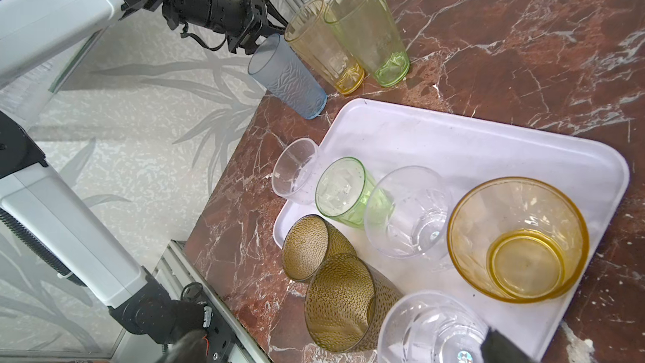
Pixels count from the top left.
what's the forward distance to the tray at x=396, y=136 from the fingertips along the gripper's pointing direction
338 mm

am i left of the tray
Yes

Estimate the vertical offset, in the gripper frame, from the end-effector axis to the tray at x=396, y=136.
Down: 36 mm

